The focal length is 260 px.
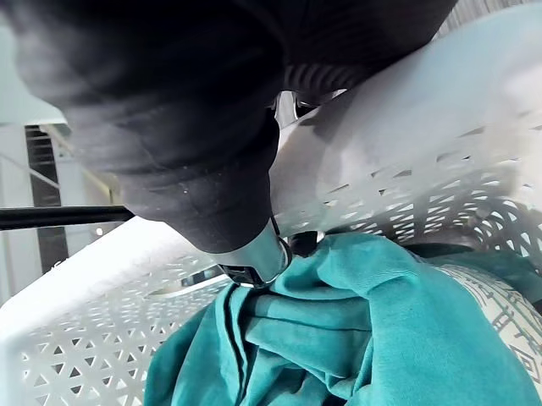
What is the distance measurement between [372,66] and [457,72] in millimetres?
23

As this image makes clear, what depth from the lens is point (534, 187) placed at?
120mm

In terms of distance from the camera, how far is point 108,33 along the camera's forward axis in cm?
3.7

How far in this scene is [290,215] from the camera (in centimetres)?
9.7

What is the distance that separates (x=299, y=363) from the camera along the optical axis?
0.122 metres

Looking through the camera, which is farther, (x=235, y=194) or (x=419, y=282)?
(x=419, y=282)

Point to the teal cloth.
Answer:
[356,331]

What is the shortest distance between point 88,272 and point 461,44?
0.156 metres

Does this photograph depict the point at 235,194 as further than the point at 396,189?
No

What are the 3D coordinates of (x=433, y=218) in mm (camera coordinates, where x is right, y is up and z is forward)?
(114, -5, 172)

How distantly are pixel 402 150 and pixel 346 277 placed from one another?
2.30 inches

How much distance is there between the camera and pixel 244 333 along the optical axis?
13.6cm

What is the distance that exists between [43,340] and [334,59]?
0.808 feet

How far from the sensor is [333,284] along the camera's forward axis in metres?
0.120

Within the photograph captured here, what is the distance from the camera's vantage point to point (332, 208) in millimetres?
105

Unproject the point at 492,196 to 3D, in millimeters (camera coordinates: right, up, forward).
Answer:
(134, 9, 148)

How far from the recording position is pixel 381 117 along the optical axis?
0.078 metres

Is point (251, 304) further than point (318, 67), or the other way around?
point (251, 304)
